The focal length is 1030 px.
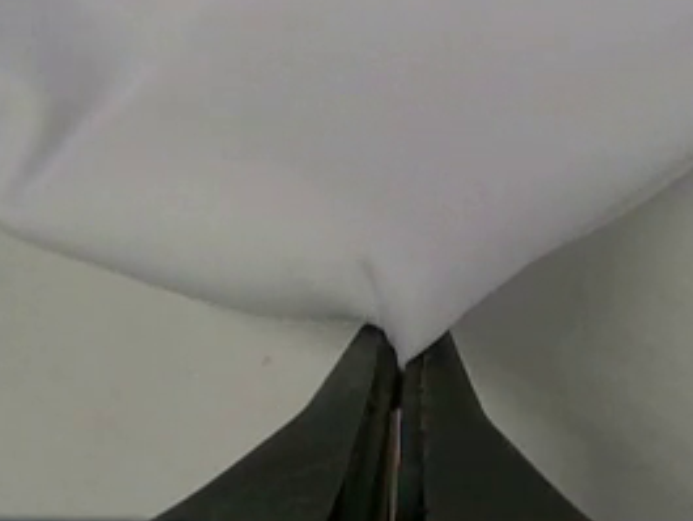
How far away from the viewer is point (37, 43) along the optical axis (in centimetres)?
20.9

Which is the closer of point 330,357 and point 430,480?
point 430,480

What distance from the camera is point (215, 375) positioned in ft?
0.91

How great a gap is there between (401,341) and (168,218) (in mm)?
54

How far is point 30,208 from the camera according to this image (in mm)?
186

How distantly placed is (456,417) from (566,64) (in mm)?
121

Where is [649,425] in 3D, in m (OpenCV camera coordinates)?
(0.070, 0.038, 0.232)

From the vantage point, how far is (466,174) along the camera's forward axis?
19.4cm

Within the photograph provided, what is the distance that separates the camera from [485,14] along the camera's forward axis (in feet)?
0.70

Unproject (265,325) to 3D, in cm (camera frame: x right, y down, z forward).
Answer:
(-2.0, 1.7, 27.1)

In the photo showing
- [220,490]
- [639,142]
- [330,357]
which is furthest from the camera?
[330,357]

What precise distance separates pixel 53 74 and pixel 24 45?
0.033 ft

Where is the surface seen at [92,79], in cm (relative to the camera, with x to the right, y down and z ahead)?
(-4.9, -3.6, 20.6)

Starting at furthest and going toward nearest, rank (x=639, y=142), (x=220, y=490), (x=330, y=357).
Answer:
(x=330, y=357)
(x=639, y=142)
(x=220, y=490)

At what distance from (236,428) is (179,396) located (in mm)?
19

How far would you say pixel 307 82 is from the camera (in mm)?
209

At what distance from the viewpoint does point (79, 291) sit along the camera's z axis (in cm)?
29.3

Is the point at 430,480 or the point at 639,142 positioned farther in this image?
the point at 639,142

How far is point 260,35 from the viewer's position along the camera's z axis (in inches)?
8.46

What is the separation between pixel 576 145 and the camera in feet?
0.65

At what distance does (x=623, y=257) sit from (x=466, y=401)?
132 mm

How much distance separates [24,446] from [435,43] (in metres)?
0.17
